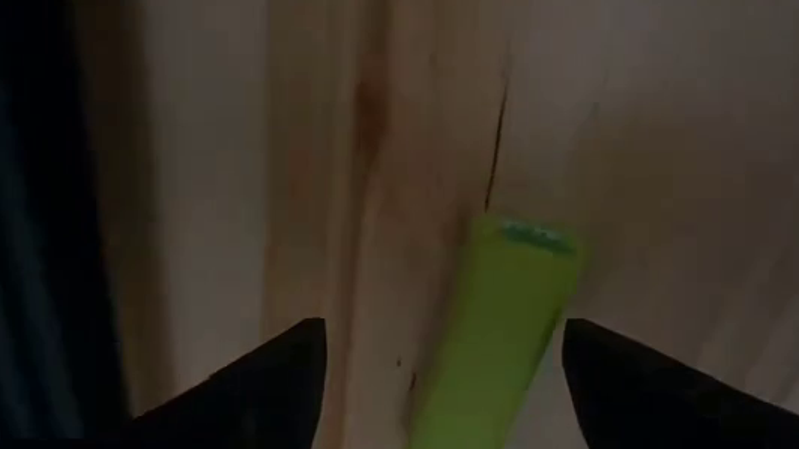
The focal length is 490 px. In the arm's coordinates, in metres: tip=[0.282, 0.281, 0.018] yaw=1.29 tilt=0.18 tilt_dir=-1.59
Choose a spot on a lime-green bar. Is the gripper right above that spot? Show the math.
Lime-green bar: pixel (488, 356)
Spot straight below the gripper: (456, 341)
Error right in the picture: about 0.007 m
Error up in the picture: about -0.002 m
Picture right, in the arm's axes = (cos(yaw), sin(yaw)) = (cos(1.29), sin(1.29)) = (0.277, 0.961)
Picture up, in the arm's axes = (-sin(yaw), cos(yaw)) = (-0.961, 0.277)
Move = error right * picture right + error up * picture up = 0.007 * (0.277, 0.961) + (-0.002) * (-0.961, 0.277) = (0.004, 0.006) m
New position = tip + move = (0.282, 0.281) + (0.004, 0.006) = (0.286, 0.287) m
Length of the move = sqrt(0.004^2 + 0.006^2) = 0.007 m
Lined up (within 0.02 m)? 0.007 < 0.02, so yes
